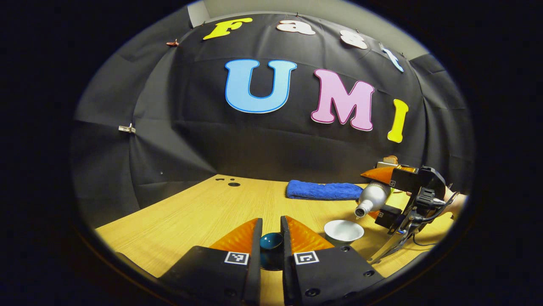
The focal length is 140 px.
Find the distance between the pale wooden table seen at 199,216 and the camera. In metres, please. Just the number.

0.249

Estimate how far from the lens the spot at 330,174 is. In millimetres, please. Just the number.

641

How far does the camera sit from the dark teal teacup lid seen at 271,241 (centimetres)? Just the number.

9.9

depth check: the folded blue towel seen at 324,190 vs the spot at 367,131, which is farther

spot at 367,131

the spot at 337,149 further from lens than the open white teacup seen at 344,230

Yes.

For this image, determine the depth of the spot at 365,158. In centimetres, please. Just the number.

61.6

